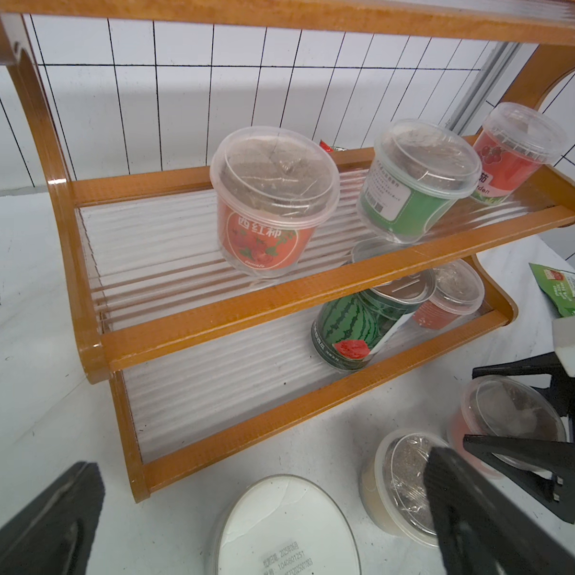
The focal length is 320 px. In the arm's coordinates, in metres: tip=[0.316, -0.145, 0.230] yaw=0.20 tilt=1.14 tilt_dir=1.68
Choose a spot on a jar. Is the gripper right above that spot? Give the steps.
Jar: pixel (283, 527)
Where the gripper would land: (194, 527)
Gap right in the image ≈ 0.045 m
Gap up in the image ≈ -0.005 m
Image right, in the arm's axes = (cos(yaw), sin(yaw)) = (cos(0.20), sin(0.20)) = (0.980, 0.199)
Image up, in the arm's axes = (-sin(yaw), cos(yaw)) = (-0.199, 0.980)
Move = gap right × image right + gap up × image up = 0.045 × (0.980, 0.199) + (-0.005) × (-0.199, 0.980) = (0.045, 0.004) m
New position = tip + move = (0.316, -0.145) + (0.045, 0.004) = (0.361, -0.141) m
Distance to move = √(0.045² + 0.004²) = 0.045 m
Lined up (within 0.02 m)? 0.045 ≥ 0.02, so no
